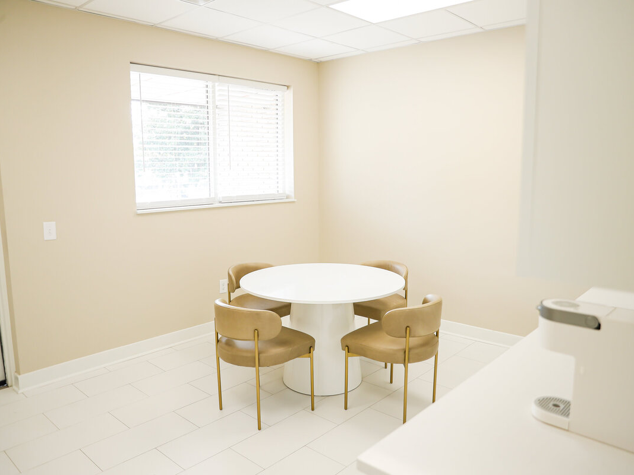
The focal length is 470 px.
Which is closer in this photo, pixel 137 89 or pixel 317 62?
pixel 137 89

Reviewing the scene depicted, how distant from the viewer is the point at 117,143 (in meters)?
3.89

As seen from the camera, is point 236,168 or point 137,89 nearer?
point 137,89

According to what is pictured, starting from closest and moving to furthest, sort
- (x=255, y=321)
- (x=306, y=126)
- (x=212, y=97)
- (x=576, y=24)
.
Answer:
(x=576, y=24) → (x=255, y=321) → (x=212, y=97) → (x=306, y=126)

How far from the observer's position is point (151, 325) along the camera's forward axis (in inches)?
167

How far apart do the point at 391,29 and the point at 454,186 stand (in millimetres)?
1518

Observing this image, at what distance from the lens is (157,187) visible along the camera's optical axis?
4.27 meters

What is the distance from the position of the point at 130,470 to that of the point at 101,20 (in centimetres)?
323

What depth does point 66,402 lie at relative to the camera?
3318 millimetres

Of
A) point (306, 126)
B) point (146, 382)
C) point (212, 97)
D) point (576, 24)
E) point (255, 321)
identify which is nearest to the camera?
point (576, 24)

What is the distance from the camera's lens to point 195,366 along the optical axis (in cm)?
392

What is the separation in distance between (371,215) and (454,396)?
360 cm

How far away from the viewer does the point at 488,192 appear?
427 cm

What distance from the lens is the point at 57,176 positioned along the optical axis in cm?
355

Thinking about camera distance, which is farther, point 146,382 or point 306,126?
point 306,126

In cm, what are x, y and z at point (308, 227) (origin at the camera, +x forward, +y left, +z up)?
(558, 11, 12)

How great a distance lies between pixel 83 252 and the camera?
12.3 feet

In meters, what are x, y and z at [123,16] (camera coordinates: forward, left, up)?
(3.68, 1.51, 1.72)

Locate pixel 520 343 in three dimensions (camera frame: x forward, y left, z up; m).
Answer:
(2.18, -0.94, -0.49)

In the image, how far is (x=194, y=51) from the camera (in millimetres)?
4282

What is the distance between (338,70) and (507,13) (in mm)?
2062

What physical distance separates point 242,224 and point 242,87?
141 centimetres

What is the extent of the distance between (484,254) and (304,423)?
2342 millimetres
